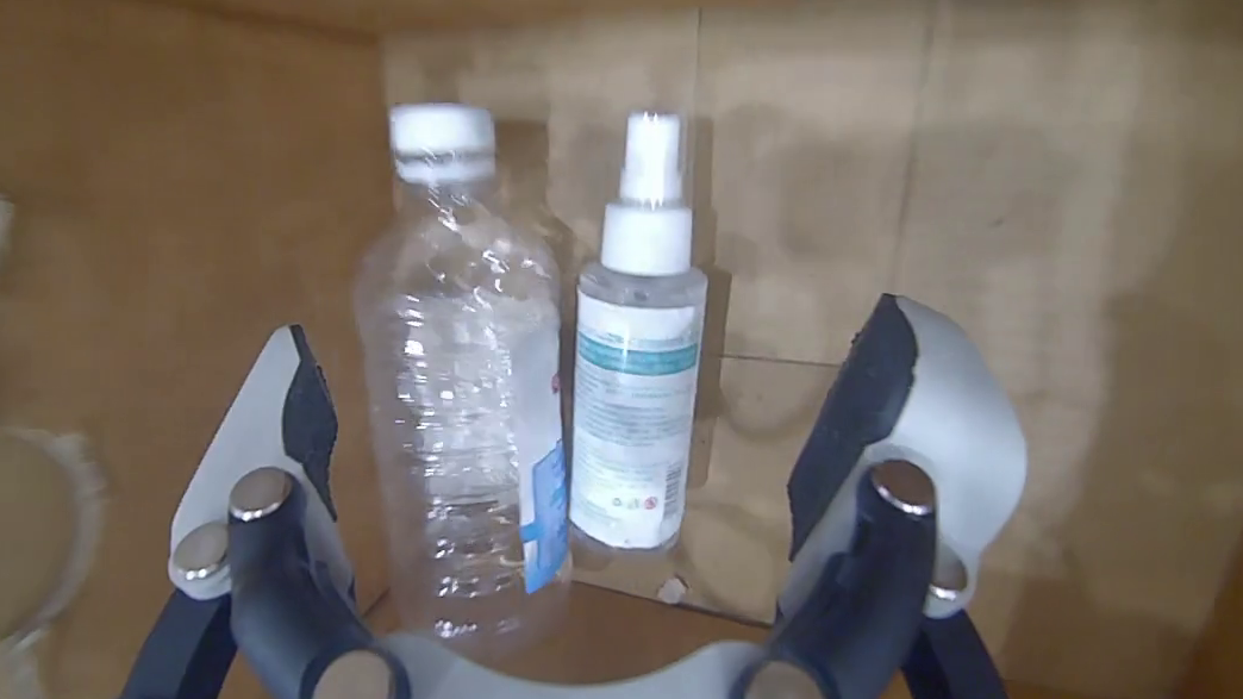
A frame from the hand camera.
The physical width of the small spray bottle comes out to 36 mm.
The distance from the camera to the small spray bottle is 157 mm.
